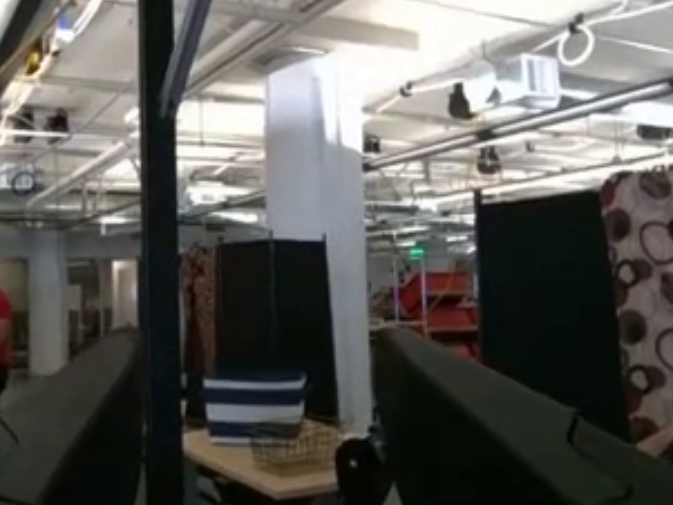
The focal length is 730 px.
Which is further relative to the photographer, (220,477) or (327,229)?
(327,229)

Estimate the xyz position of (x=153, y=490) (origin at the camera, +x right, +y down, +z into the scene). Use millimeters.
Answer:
(-200, 260, 773)

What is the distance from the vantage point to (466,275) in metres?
6.099

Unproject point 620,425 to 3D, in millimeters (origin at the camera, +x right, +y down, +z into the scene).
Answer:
(801, 500, 2299)

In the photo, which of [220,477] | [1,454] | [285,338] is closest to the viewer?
[1,454]

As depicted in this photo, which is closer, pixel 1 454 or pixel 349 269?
pixel 1 454

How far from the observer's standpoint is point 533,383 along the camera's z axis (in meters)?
2.500

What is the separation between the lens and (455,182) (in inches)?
243.18

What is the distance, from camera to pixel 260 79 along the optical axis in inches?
196.65

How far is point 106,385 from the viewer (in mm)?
80

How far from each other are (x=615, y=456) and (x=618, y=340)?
2435 mm

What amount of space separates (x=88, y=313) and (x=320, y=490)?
334.7 cm

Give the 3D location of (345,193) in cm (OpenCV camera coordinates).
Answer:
(3.6, -37.7, 469.0)

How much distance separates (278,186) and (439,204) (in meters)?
1.835

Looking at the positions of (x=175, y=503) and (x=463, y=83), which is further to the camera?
(x=463, y=83)

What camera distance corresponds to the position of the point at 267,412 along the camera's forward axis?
9.284ft

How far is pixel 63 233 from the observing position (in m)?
5.307

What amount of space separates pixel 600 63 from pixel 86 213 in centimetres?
385.1

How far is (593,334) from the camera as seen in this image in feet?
7.931

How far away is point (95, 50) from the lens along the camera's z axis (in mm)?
4245

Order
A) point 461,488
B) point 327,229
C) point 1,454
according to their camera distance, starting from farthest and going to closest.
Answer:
point 327,229 → point 461,488 → point 1,454

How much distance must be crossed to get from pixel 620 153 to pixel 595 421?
4.281 m

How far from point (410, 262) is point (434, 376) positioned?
235.03 inches
